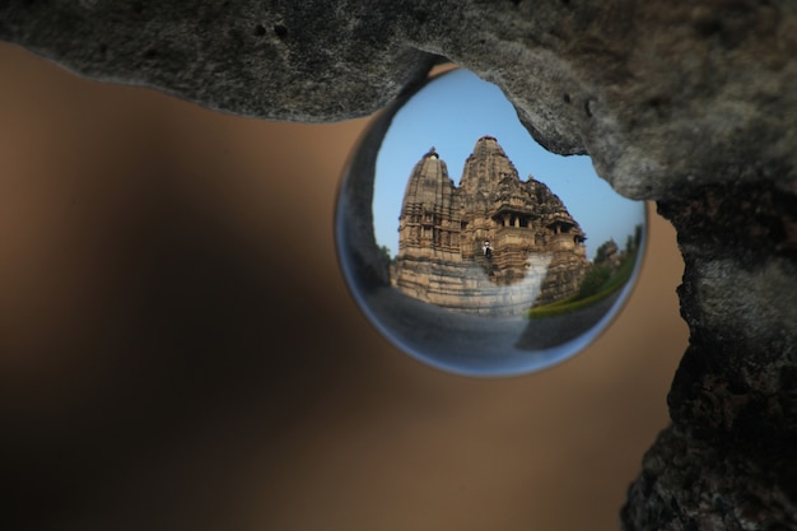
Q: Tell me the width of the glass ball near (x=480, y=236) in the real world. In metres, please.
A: ~0.08 m
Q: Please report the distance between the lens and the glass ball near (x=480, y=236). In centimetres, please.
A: ~25 cm
